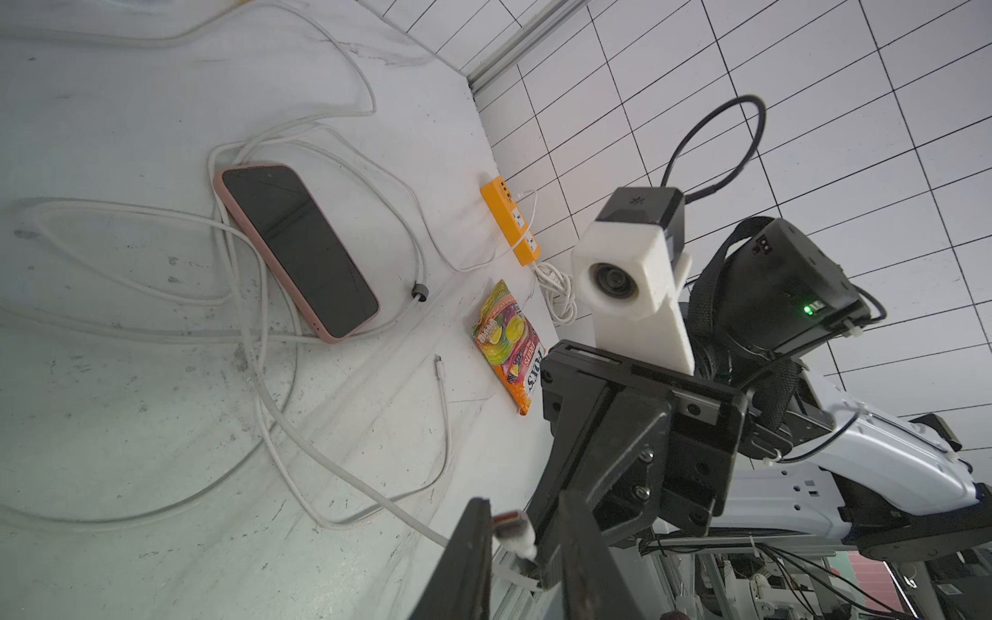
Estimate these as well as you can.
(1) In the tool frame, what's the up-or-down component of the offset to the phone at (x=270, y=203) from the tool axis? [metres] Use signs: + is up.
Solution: 0.033
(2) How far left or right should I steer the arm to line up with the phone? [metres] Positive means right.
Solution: -0.195
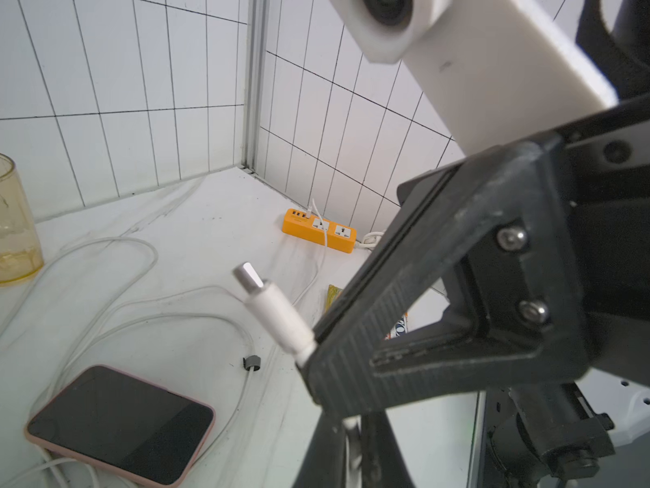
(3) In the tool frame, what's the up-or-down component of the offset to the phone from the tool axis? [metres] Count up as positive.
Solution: -0.173
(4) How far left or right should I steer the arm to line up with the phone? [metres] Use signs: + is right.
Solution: -0.216
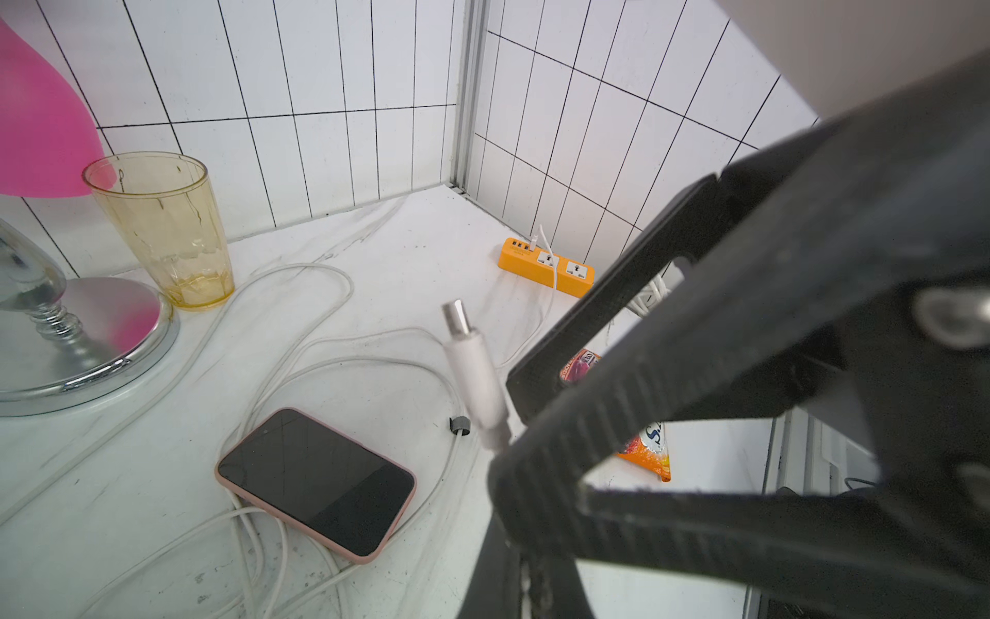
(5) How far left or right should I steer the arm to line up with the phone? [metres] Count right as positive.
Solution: -0.171
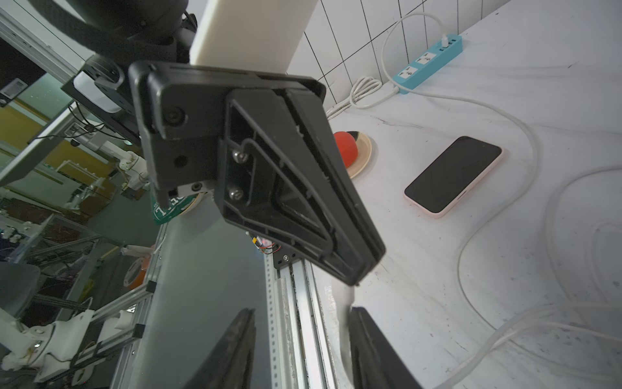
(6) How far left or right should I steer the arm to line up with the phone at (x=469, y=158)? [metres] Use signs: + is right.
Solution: 0.284
